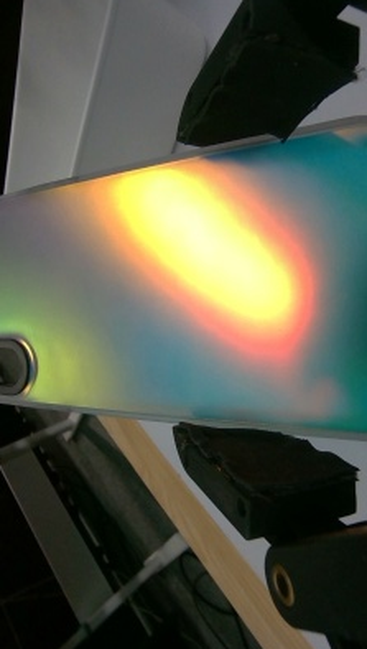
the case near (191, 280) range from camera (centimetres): 9
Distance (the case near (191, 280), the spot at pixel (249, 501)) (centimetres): 5
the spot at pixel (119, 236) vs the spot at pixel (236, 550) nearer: spot at pixel (119, 236)
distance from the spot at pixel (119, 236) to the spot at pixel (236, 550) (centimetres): 39
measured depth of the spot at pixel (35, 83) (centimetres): 28
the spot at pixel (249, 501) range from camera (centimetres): 6
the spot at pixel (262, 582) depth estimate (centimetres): 34
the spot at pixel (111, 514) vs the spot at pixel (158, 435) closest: spot at pixel (158, 435)
